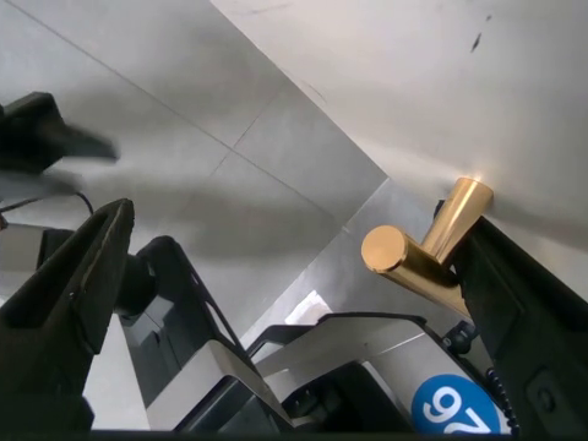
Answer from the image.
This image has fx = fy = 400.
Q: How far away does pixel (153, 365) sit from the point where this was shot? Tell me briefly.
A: Maybe 496 mm.
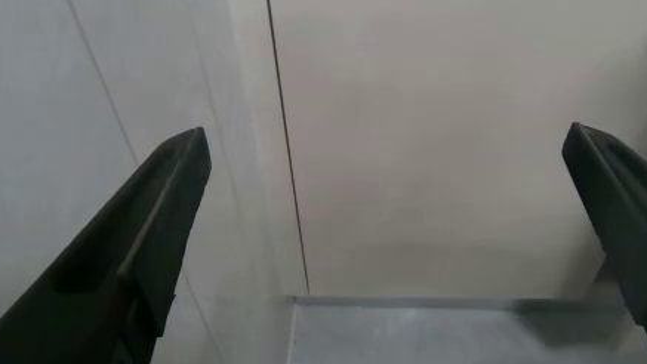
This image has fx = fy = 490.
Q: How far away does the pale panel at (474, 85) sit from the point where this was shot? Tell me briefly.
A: Maybe 436 mm.
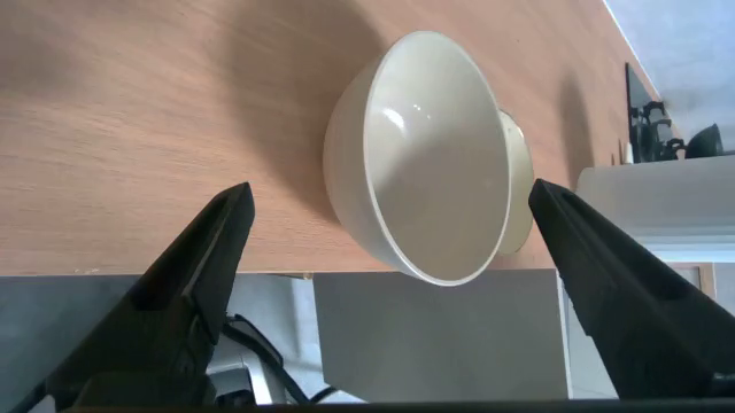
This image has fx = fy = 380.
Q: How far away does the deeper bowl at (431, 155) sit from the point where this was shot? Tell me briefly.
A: Maybe 264 mm.
